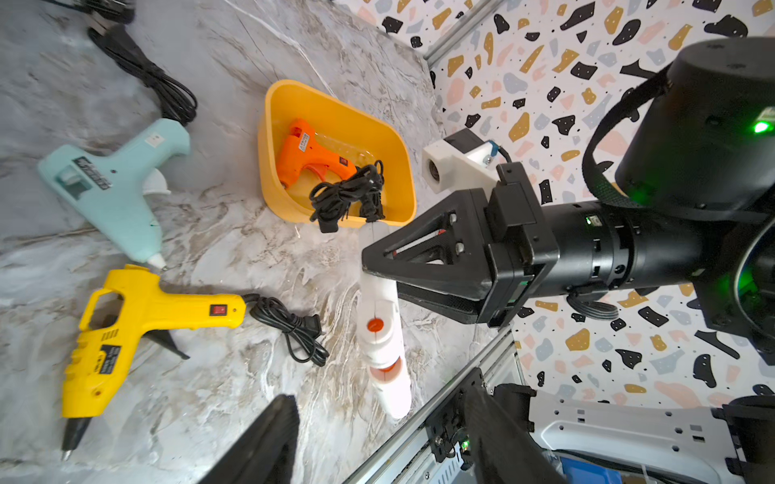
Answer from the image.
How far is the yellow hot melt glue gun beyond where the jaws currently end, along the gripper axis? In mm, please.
124
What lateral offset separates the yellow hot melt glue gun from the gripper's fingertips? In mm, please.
195 to the left
